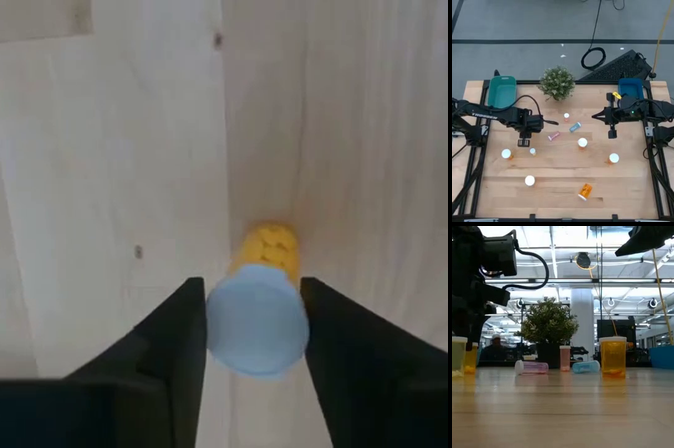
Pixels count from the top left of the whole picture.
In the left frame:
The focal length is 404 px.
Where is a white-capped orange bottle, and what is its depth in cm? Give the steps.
Location: (256, 318)
Endpoints: (207, 302), (302, 297)
Size in pixels = √((302 - 207)² + (302 - 297)²) = 95 px
Real size ≈ 2.2 cm
Depth = focal length × real size / size in pixels = 404 × 2.2 / 95 = 9.4 cm
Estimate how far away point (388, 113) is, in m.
0.134
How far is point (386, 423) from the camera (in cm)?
6.2
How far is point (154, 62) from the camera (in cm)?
14.3
